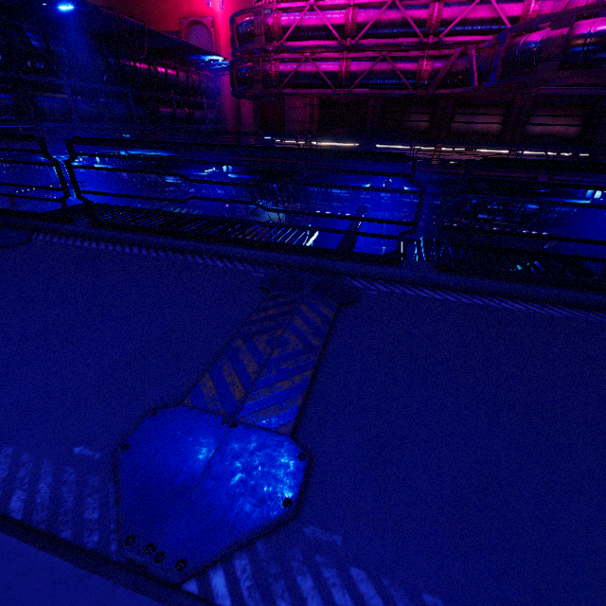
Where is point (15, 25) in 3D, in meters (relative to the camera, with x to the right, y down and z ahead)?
(-14.94, -14.45, 15.75)

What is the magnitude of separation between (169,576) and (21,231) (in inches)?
233

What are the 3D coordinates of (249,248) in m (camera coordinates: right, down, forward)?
(-0.75, -0.76, 4.23)

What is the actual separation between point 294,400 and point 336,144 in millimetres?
26388

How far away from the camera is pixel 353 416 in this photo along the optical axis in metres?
2.00

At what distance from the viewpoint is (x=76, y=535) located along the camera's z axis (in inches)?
54.7

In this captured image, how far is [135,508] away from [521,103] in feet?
95.6

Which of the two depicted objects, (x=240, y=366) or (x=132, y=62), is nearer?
(x=240, y=366)

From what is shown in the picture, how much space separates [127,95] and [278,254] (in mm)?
25893

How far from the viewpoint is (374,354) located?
2553 millimetres

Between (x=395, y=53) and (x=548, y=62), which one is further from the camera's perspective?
(x=395, y=53)

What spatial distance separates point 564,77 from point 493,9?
29.9ft

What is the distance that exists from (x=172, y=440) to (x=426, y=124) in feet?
91.8

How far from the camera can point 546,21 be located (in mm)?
12273

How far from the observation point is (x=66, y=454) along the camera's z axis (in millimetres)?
1720

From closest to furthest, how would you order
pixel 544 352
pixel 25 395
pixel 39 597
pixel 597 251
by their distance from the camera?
pixel 39 597 → pixel 25 395 → pixel 544 352 → pixel 597 251

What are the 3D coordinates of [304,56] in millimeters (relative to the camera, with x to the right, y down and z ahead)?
(94, -16269, 19984)

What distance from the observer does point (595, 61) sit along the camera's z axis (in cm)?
1189

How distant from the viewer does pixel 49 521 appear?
4.71 feet

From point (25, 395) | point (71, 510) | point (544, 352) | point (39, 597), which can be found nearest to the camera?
point (39, 597)

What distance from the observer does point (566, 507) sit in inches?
61.0

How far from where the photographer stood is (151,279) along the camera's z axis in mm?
3639

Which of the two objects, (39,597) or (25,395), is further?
(25,395)
